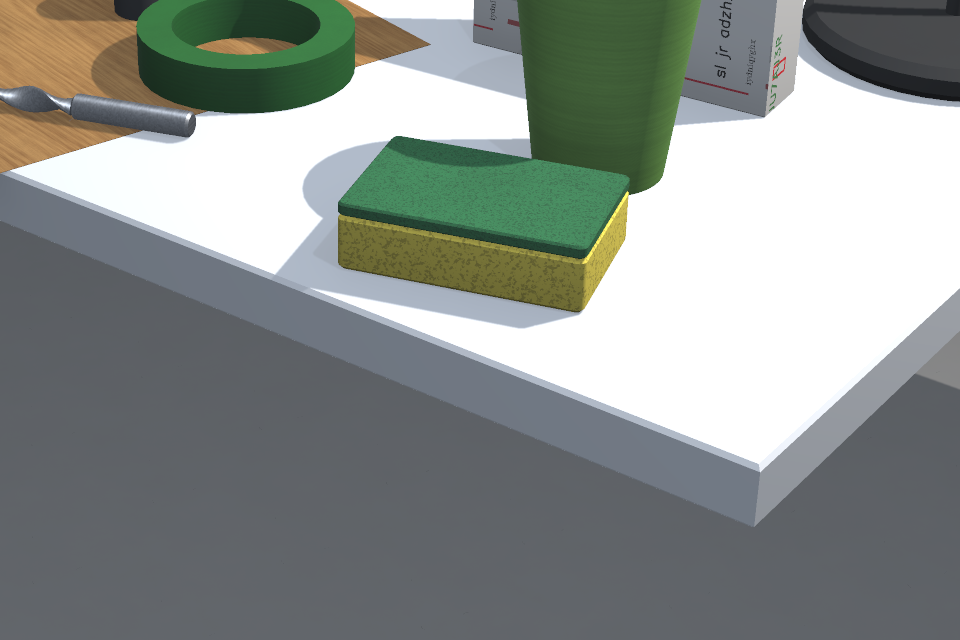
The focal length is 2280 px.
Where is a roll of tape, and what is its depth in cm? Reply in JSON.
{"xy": [246, 73], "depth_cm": 111.9}
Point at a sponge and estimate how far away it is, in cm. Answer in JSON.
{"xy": [484, 223], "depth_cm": 96.9}
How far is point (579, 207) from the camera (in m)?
0.984
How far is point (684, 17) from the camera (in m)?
1.023
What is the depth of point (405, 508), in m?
2.155
